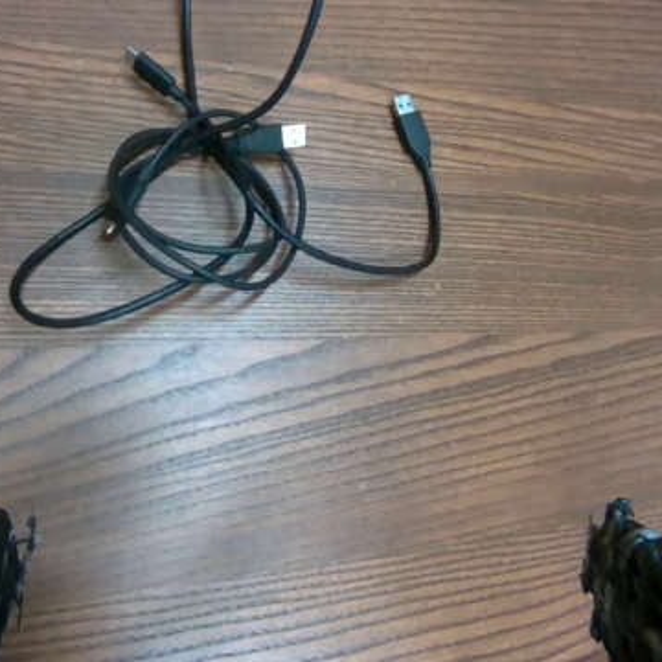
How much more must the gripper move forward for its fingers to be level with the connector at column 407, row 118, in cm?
32.0 centimeters
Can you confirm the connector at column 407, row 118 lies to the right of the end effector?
Yes
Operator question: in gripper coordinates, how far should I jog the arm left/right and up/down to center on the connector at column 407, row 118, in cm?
Right 5.9 centimeters, up 2.8 centimeters
